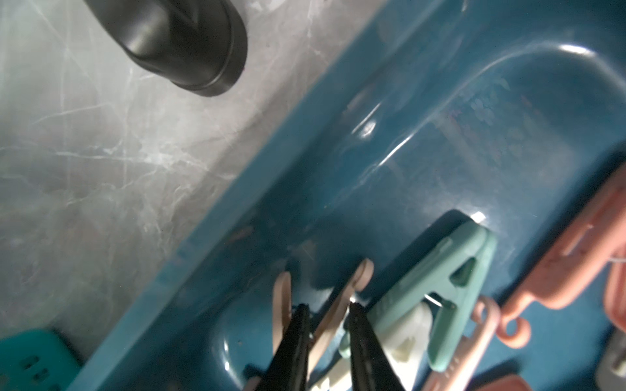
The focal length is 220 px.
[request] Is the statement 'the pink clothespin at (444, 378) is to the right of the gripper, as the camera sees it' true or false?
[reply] true
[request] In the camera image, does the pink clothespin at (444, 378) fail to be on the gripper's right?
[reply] no
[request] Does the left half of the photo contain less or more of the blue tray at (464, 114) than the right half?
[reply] less
